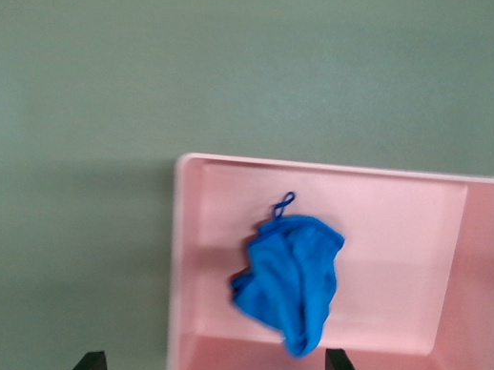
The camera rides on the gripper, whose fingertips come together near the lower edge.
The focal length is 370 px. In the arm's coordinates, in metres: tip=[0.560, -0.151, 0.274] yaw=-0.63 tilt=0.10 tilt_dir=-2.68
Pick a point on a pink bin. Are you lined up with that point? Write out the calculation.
Pink bin: pixel (434, 258)
Going straight down, the gripper lands at: (239, 225)
Offset right in the image ~ 0.223 m
Offset up in the image ~ -0.040 m
Image right, in the arm's axes = (cos(yaw), sin(yaw)) = (cos(-0.63), sin(-0.63)) = (0.808, -0.589)
Image up, in the arm's axes = (-sin(yaw), cos(yaw)) = (0.589, 0.808)
Move = offset right * image right + offset up * image up = 0.223 * (0.808, -0.589) + (-0.040) * (0.589, 0.808) = (0.157, -0.164) m
New position = tip + move = (0.560, -0.151) + (0.157, -0.164) = (0.717, -0.315) m
Distance to move = sqrt(0.157**2 + (-0.164)**2) = 0.227 m
Lined up (within 0.02 m)? 0.227 >= 0.02, so no
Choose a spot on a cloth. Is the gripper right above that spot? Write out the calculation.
Cloth: pixel (286, 291)
Going straight down, the gripper lands at: (239, 225)
Offset right in the image ~ 0.050 m
Offset up in the image ~ -0.062 m
Image right, in the arm's axes = (cos(yaw), sin(yaw)) = (cos(-0.63), sin(-0.63)) = (0.808, -0.589)
Image up, in the arm's axes = (-sin(yaw), cos(yaw)) = (0.589, 0.808)
Move = offset right * image right + offset up * image up = 0.050 * (0.808, -0.589) + (-0.062) * (0.589, 0.808) = (0.004, -0.080) m
New position = tip + move = (0.560, -0.151) + (0.004, -0.080) = (0.564, -0.231) m
Distance to move = sqrt(0.004**2 + (-0.080)**2) = 0.080 m
Lined up (within 0.02 m)? 0.080 >= 0.02, so no
